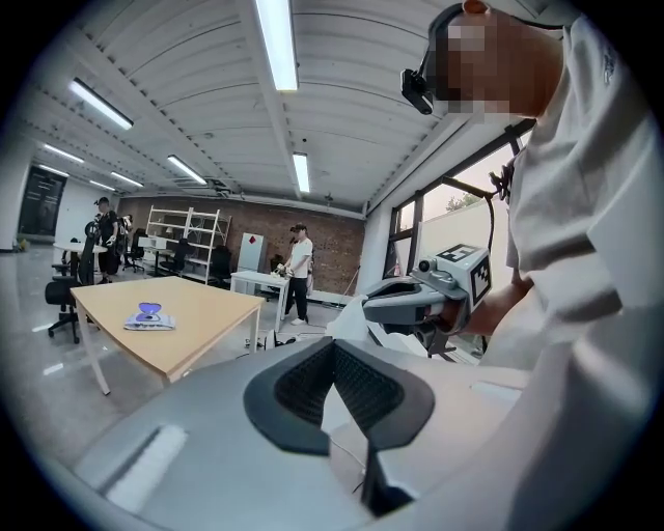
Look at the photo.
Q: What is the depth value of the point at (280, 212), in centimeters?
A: 438.4 cm.
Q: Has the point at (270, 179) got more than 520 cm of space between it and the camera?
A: No.
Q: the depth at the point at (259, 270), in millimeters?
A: 3952 mm.
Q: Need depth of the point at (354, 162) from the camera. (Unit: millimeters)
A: 2498 mm.
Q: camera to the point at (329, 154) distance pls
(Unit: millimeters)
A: 2375 mm.
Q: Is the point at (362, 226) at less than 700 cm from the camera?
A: Yes.
